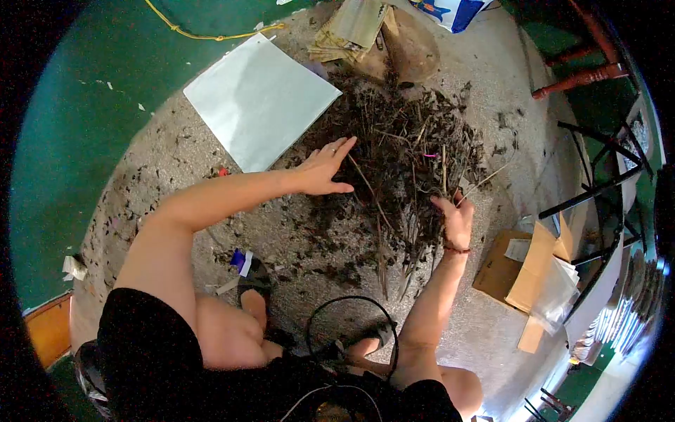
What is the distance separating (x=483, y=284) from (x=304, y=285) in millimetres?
640

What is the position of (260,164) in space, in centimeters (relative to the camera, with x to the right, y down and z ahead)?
(-19.7, -13.2, 48.5)

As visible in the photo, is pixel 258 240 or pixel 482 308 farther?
pixel 482 308

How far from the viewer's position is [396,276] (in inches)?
22.70

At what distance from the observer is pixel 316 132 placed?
19.88 inches

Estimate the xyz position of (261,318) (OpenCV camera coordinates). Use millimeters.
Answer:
(-204, 253, 481)

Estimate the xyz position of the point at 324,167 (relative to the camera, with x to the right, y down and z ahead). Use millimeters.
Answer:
(-31, -92, 382)

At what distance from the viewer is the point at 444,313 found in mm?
326

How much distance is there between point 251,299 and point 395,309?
0.41 metres

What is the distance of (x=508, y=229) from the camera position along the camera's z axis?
665 mm

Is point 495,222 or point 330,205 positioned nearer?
point 330,205

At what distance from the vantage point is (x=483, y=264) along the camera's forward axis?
0.65 metres

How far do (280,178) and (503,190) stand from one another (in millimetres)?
801

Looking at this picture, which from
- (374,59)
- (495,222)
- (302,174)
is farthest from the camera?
(495,222)

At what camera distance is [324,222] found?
0.55m

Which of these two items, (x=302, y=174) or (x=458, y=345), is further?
(x=458, y=345)

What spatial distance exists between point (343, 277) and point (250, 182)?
1.185ft

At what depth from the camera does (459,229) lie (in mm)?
317

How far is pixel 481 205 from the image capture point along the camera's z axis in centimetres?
63.8

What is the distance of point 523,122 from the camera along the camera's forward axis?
0.64 m

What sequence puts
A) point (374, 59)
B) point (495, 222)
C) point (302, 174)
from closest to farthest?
1. point (302, 174)
2. point (374, 59)
3. point (495, 222)

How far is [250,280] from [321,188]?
326 millimetres

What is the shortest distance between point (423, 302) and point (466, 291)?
41.6 centimetres
